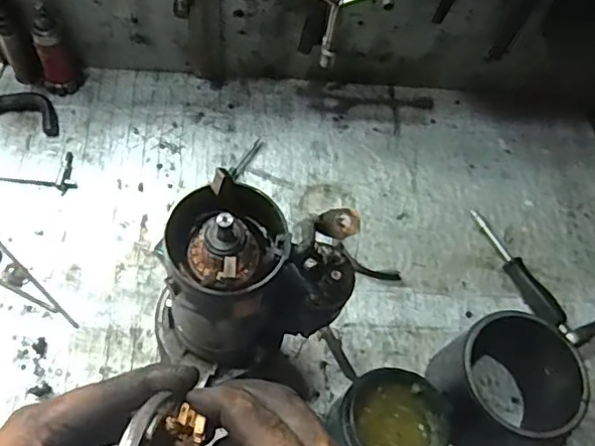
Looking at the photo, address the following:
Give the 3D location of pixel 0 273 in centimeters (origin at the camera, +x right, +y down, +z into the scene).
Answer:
(-32.0, 5.5, 61.0)

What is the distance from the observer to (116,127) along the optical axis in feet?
2.35

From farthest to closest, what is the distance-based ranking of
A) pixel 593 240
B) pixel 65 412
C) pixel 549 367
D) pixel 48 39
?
pixel 593 240 → pixel 48 39 → pixel 549 367 → pixel 65 412

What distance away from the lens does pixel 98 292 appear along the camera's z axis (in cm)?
61.7

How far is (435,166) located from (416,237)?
10.5cm

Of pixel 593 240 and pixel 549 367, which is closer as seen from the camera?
pixel 549 367

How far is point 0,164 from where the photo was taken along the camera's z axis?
67.4 cm

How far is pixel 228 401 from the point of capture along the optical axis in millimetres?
288

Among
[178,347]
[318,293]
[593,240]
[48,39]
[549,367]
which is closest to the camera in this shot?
[318,293]

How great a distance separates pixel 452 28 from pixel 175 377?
0.58m

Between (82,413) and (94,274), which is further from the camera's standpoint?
(94,274)

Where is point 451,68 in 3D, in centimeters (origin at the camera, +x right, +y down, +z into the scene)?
(19.9, -20.0, 76.8)

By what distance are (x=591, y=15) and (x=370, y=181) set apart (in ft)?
1.11

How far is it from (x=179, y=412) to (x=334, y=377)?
330 mm

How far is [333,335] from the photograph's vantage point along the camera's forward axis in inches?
24.90

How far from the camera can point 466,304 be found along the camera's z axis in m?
0.67

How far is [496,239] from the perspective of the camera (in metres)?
0.70

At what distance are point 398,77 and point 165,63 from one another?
12.28 inches

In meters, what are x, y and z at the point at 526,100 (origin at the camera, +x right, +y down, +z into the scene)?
(0.310, -0.168, 0.815)

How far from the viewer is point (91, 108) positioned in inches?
28.56

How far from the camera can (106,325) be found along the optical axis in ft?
1.98

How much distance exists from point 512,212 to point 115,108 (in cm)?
51.2

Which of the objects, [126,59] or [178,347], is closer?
[178,347]
